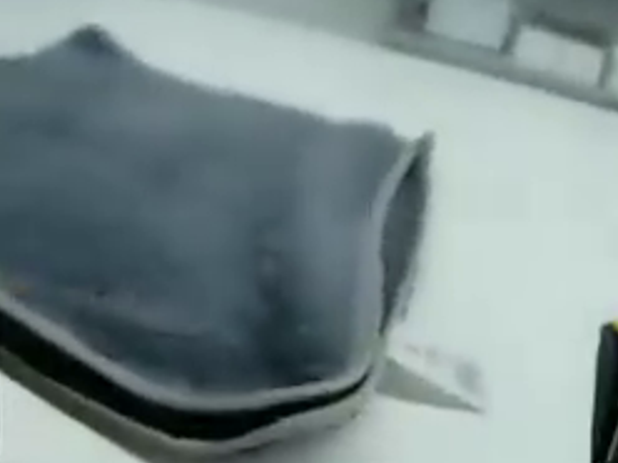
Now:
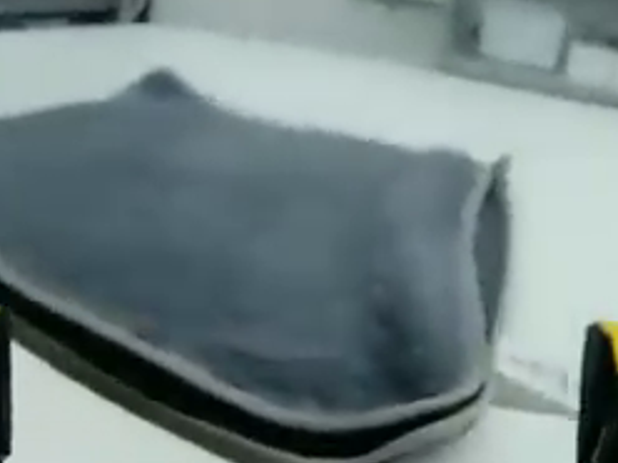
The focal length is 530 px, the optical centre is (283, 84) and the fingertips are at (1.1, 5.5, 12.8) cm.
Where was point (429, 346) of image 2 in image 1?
[316, 326]
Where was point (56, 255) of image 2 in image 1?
out of view
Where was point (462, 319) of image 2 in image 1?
[358, 300]
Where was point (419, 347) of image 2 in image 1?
[305, 326]
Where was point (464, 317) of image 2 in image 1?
[361, 298]
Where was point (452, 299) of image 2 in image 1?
[350, 278]
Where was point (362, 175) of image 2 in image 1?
[278, 144]
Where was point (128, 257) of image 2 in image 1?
[23, 217]
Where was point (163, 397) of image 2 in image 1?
[35, 363]
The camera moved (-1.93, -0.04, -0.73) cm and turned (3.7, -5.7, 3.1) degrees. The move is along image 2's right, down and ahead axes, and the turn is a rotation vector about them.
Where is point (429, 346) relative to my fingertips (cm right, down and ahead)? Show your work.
Match in image 1: (316, 326)
Lens distortion: too large to triangulate
Estimated depth ≈ 16.5 cm
Right of the camera ≈ 5.1 cm
Down from the camera ≈ 9.2 cm
Offset = (right, down, depth) − fingertips = (5.1, 9.2, 16.5) − (1.1, 5.5, 12.8) = (4.0, 3.7, 3.7) cm
Between the fingers? no
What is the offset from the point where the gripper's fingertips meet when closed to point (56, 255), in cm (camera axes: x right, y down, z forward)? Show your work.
Match in image 1: out of view, so can't triangulate
Estimated depth ≈ 20.1 cm
Right of the camera ≈ -9.6 cm
Down from the camera ≈ 7.2 cm
Offset = (right, down, depth) − fingertips = (-9.6, 7.2, 20.1) − (1.1, 5.5, 12.8) = (-10.7, 1.7, 7.3) cm
Between the fingers? no
